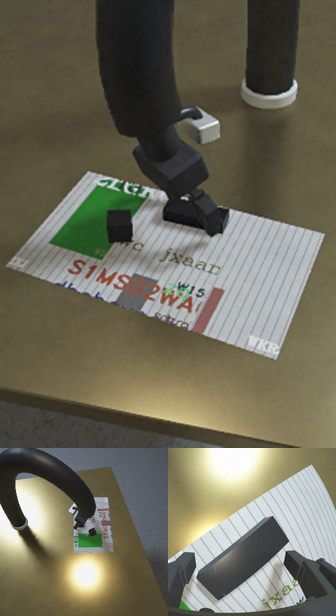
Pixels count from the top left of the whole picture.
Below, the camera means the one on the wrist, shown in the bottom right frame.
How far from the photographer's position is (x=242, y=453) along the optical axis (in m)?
0.112

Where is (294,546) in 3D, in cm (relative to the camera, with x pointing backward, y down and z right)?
(-13.1, 1.6, 5.0)

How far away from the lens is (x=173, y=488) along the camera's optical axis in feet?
0.298

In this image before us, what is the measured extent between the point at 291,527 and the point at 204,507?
3.68 inches

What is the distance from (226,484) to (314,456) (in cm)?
15.9

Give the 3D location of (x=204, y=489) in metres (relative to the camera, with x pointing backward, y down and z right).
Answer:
(-0.101, -0.041, -0.044)

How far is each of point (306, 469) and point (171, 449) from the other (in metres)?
0.173

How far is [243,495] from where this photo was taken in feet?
0.369

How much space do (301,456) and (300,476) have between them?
0.129 ft

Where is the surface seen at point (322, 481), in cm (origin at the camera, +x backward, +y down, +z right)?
(-15.2, -7.5, 11.3)

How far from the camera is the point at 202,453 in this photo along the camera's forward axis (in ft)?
0.324

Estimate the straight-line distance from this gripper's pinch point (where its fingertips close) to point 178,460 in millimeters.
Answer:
121

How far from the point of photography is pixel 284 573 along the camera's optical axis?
0.417 ft

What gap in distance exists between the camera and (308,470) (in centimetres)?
14.1

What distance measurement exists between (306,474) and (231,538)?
0.130m

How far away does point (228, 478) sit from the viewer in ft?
0.353

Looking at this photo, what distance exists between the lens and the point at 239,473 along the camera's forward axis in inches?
4.38

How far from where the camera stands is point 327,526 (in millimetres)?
151
